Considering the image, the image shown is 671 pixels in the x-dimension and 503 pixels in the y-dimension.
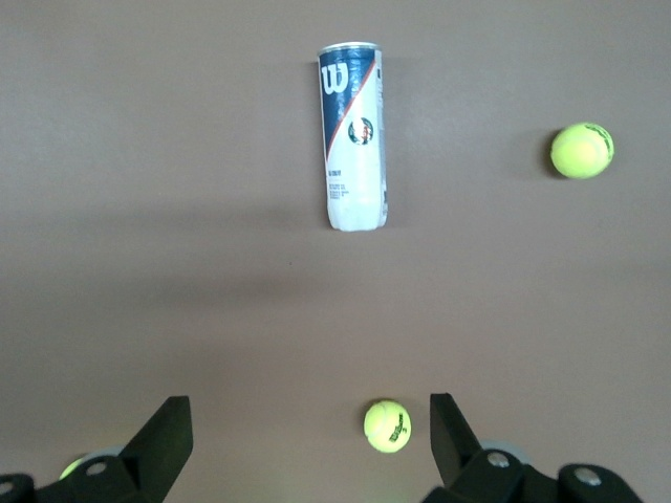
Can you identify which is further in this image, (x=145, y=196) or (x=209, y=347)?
(x=209, y=347)

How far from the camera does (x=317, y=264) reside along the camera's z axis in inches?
22.25

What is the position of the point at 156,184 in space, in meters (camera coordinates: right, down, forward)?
(-0.241, -0.091, 0.538)

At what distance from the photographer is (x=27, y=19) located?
0.49 metres

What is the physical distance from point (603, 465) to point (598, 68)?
59.8cm

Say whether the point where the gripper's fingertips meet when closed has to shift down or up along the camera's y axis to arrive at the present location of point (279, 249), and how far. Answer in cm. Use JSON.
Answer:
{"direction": "up", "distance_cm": 6.4}

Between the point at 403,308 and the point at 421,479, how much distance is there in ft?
0.97

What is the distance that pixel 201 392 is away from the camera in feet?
2.00

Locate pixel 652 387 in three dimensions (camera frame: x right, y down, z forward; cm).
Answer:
(47.9, 20.4, 61.2)

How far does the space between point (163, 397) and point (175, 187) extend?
1.049ft

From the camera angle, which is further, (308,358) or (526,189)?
(308,358)

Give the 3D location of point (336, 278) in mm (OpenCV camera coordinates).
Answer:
(-3, 35, 570)

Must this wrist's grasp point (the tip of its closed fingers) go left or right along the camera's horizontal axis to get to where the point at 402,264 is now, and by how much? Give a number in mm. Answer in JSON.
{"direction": "right", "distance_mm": 100}

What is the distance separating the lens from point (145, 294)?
1.882 feet

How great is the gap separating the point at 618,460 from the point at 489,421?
0.23 metres

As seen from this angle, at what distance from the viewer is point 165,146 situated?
52.7 cm

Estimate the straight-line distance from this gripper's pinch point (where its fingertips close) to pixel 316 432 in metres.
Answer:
0.51

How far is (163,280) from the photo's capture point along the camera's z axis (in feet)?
1.87

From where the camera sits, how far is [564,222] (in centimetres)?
55.3

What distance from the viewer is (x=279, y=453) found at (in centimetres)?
63.5

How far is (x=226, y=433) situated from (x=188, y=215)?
34.1 cm

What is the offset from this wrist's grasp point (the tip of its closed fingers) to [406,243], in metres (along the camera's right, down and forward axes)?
(0.105, -0.073, 0.395)

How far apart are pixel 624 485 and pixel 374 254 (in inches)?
18.65

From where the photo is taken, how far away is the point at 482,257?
0.56 metres

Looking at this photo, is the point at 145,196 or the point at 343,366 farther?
the point at 343,366
